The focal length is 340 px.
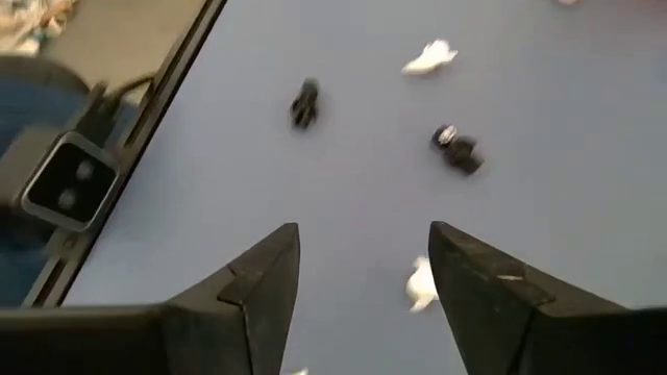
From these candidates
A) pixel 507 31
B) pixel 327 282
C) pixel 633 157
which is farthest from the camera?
pixel 507 31

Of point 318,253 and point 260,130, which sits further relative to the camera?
point 260,130

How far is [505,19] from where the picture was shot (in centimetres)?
26.5

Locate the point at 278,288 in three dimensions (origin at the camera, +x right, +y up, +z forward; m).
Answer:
(-0.013, -0.023, 0.080)

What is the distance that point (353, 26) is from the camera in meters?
0.27

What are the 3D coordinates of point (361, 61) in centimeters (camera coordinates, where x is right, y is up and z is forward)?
(2.1, 9.4, 25.5)

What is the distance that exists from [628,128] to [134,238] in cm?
32.4

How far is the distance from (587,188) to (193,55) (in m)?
0.29

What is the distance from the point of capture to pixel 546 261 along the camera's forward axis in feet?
0.63

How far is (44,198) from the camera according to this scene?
169mm

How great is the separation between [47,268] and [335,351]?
0.17m

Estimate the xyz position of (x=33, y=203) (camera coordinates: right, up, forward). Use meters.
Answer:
(-0.146, -0.008, 0.165)

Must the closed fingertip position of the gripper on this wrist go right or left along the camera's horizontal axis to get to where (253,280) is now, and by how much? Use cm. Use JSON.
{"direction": "left", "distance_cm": 2.7}

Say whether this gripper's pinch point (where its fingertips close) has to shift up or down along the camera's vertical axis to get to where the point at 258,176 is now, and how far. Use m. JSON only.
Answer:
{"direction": "up", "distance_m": 0.025}

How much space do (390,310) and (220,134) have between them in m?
0.16

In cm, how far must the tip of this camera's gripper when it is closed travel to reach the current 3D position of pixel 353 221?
9.7

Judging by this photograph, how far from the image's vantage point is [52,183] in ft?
0.56

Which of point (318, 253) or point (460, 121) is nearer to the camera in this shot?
point (318, 253)

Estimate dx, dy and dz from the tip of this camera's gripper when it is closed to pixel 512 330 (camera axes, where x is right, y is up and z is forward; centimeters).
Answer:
(2.5, -1.0, -4.2)

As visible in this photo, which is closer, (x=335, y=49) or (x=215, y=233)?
(x=215, y=233)

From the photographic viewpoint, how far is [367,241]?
201 millimetres

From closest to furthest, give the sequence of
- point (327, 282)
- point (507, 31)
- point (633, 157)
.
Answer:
point (327, 282)
point (633, 157)
point (507, 31)

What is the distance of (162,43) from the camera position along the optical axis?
1.19 m

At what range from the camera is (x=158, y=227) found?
210mm

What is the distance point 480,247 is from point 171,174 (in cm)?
20.1

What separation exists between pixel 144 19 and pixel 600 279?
1.54m

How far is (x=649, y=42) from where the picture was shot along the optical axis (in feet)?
0.82
